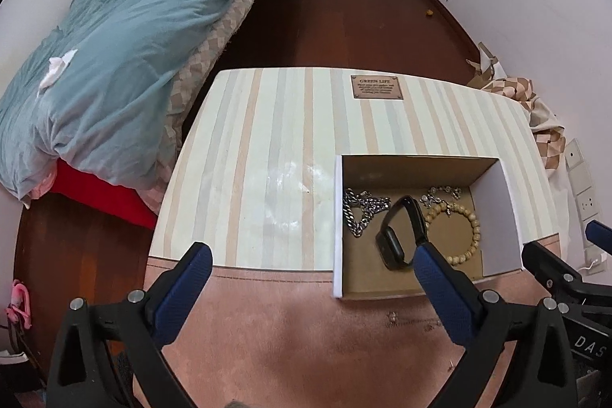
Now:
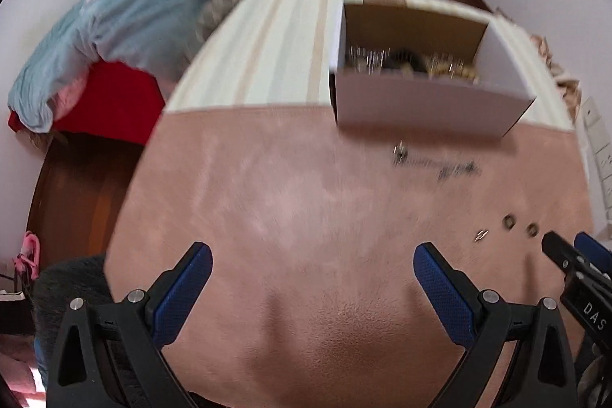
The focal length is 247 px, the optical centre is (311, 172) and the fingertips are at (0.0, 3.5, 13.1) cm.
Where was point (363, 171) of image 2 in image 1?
[360, 337]
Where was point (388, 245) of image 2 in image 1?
[380, 391]
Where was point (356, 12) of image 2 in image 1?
[356, 166]
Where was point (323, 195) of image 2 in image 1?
[325, 364]
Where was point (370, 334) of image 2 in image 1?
out of view
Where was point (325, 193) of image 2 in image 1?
[327, 359]
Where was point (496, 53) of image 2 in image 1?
[497, 196]
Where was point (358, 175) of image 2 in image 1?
[355, 342]
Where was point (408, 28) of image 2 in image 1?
[409, 172]
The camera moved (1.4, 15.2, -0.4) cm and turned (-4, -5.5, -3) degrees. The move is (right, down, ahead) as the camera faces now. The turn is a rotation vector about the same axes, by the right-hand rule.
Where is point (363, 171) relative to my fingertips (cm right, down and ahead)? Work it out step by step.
Same point in image 1: (360, 337)
Lens distortion: too large to triangulate
Estimated depth ≈ 20.7 cm
Right of the camera = (x − centre x) × depth / focal length = (363 − 311) × 20.7 / 247 = 4.4 cm
Down from the camera = (y − centre y) × depth / focal length = (171 − 172) × 20.7 / 247 = -0.1 cm
Offset = (right, down, depth) − fingertips = (4.4, -0.1, 20.7) − (0.0, 3.5, 13.1) = (4.4, -3.6, 7.6) cm
Between the fingers? no
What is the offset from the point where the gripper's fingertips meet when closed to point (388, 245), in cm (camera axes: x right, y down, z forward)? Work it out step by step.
Same point in image 1: (380, 391)
Lens distortion: too large to triangulate
Estimated depth ≈ 17.9 cm
Right of the camera ≈ 6.0 cm
Down from the camera ≈ 5.7 cm
Offset = (right, down, depth) − fingertips = (6.0, 5.7, 17.9) − (0.0, 3.5, 13.1) = (6.0, 2.2, 4.8) cm
Between the fingers? no
